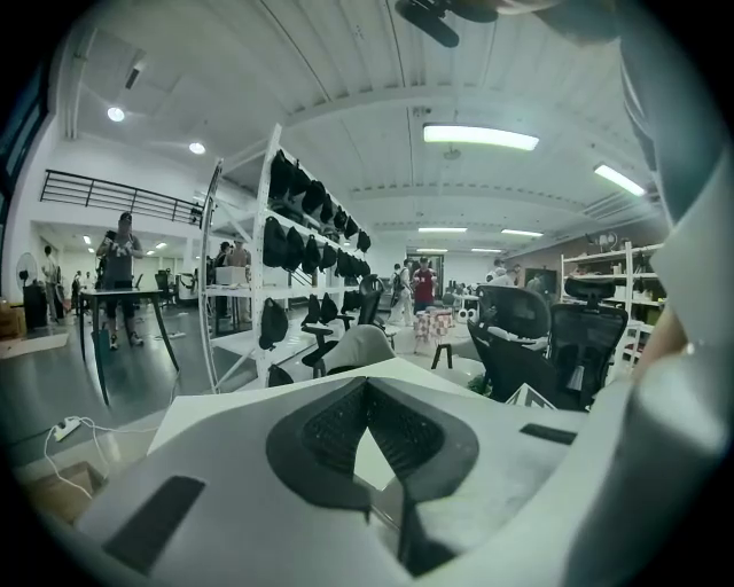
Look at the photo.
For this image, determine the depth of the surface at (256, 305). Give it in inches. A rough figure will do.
I'd say 30 in.

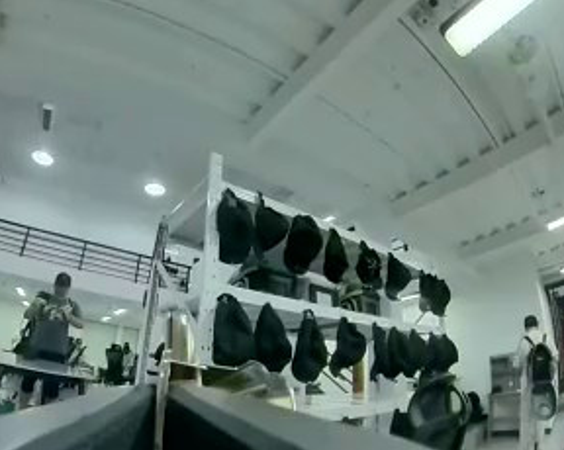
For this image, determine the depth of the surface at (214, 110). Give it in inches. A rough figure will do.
I'd say 85 in.

